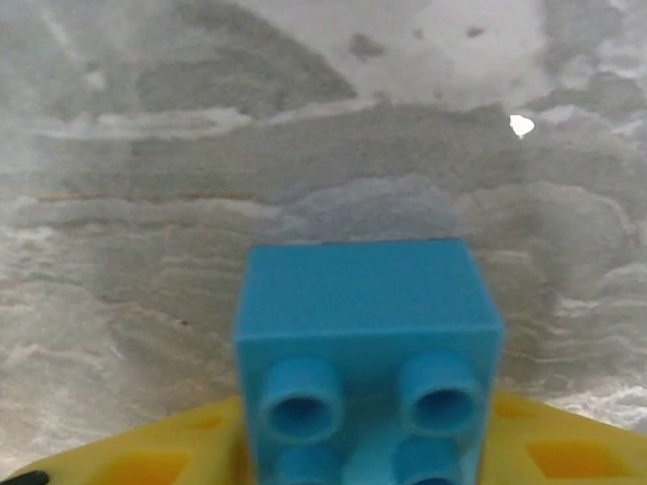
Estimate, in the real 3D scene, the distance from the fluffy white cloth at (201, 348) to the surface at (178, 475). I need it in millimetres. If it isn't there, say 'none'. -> none
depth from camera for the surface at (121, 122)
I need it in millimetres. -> ~65 mm
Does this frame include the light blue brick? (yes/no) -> Yes
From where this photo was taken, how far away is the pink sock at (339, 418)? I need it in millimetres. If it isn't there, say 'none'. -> none
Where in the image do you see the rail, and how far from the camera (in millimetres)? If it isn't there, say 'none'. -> none
